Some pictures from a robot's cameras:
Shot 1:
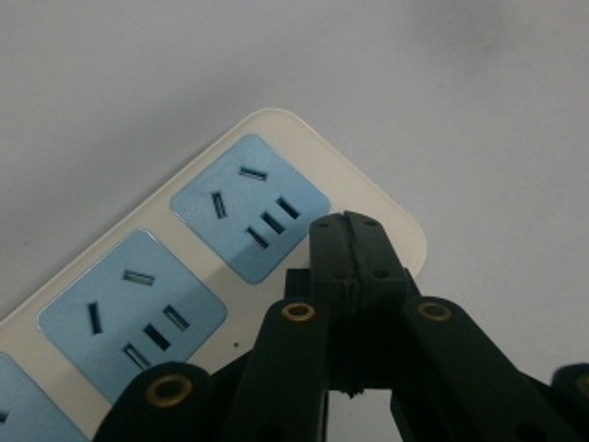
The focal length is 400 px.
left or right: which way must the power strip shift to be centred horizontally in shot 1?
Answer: right
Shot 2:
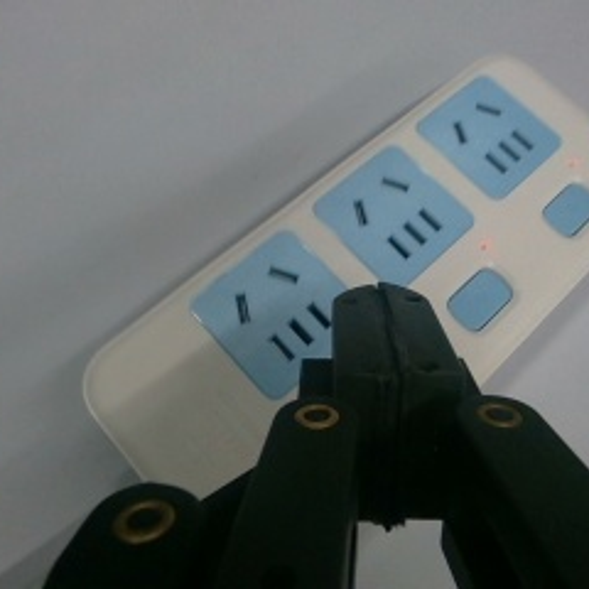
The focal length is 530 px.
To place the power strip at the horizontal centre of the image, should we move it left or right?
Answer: left
